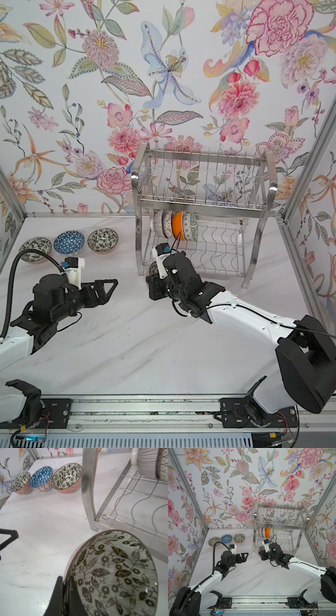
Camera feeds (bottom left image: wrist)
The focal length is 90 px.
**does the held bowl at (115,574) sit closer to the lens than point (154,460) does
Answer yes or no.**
Yes

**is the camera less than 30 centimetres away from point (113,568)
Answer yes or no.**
Yes

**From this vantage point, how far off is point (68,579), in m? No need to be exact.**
The camera sees point (68,579) at a depth of 0.08 metres.

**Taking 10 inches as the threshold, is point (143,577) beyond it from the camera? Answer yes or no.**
No

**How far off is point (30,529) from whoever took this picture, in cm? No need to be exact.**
Seen from the camera, point (30,529) lies at a depth of 34 centimetres.

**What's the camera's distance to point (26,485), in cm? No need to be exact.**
Relative to the camera, point (26,485) sits at a depth of 37 centimetres.

